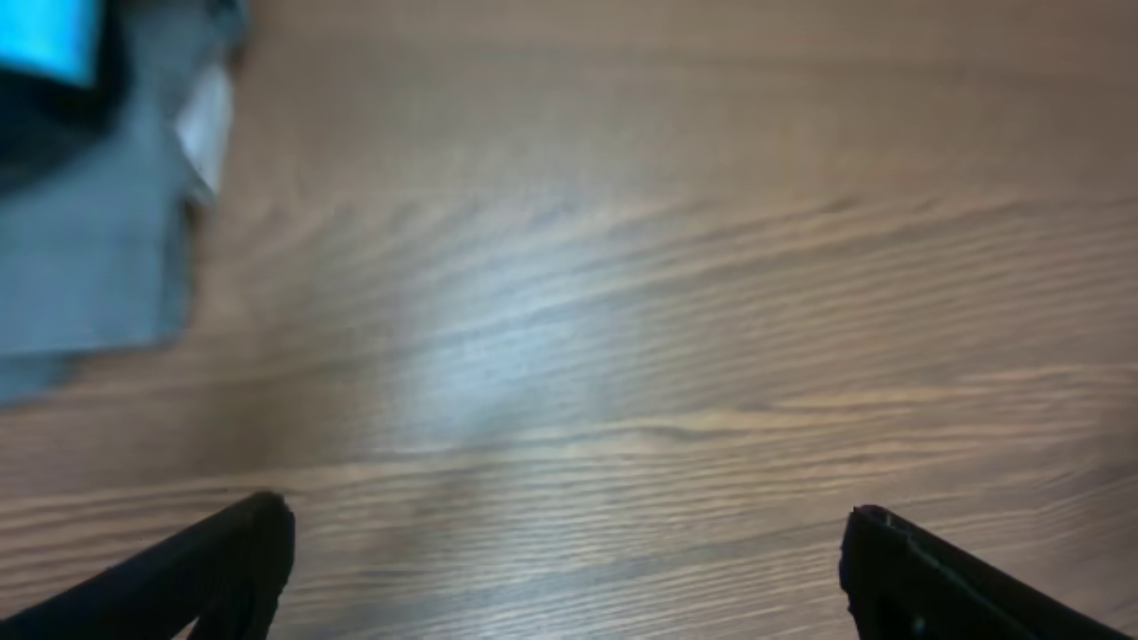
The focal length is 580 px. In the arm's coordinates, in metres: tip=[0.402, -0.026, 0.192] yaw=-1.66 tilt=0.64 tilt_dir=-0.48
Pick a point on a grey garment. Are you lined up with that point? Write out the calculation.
Grey garment: pixel (89, 251)
Where the gripper would land if lowered vertically: (458, 437)
Error right in the image ≈ -0.132 m
Error up in the image ≈ 0.069 m
Image right, in the arm's axes = (cos(yaw), sin(yaw)) = (cos(-1.66), sin(-1.66)) = (-0.089, -0.996)
Image up, in the arm's axes = (-sin(yaw), cos(yaw)) = (0.996, -0.089)
Move = error right * image right + error up * image up = -0.132 * (-0.089, -0.996) + 0.069 * (0.996, -0.089) = (0.080, 0.125) m
New position = tip + move = (0.402, -0.026) + (0.080, 0.125) = (0.482, 0.099) m
Distance to move = sqrt(0.080^2 + 0.125^2) = 0.148 m
Lined up (within 0.02 m)? 0.148 >= 0.02, so no
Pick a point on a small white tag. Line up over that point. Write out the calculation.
Small white tag: pixel (205, 125)
Where the gripper would land if lowered vertically: (458, 437)
Error right in the image ≈ -0.111 m
Error up in the image ≈ 0.132 m
Image right, in the arm's axes = (cos(yaw), sin(yaw)) = (cos(-1.66), sin(-1.66)) = (-0.089, -0.996)
Image up, in the arm's axes = (-sin(yaw), cos(yaw)) = (0.996, -0.089)
Move = error right * image right + error up * image up = -0.111 * (-0.089, -0.996) + 0.132 * (0.996, -0.089) = (0.141, 0.099) m
New position = tip + move = (0.402, -0.026) + (0.141, 0.099) = (0.543, 0.073) m
Distance to move = sqrt(0.141^2 + 0.099^2) = 0.172 m
Lined up already (within 0.02 m)? 0.172 >= 0.02, so no
